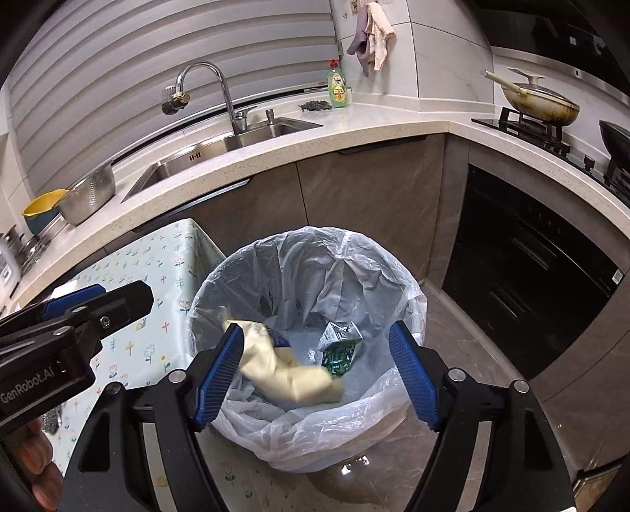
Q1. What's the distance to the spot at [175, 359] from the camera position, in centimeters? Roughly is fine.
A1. 21cm.

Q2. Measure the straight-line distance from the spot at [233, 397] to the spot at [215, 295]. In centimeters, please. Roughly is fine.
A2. 14cm.

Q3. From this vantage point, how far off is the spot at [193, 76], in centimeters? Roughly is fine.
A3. 68cm.

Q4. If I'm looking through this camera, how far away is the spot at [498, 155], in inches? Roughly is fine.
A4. 19in.

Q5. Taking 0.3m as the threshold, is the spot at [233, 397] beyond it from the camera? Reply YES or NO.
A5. NO.

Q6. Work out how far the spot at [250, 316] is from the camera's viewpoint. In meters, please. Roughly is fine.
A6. 0.36m.

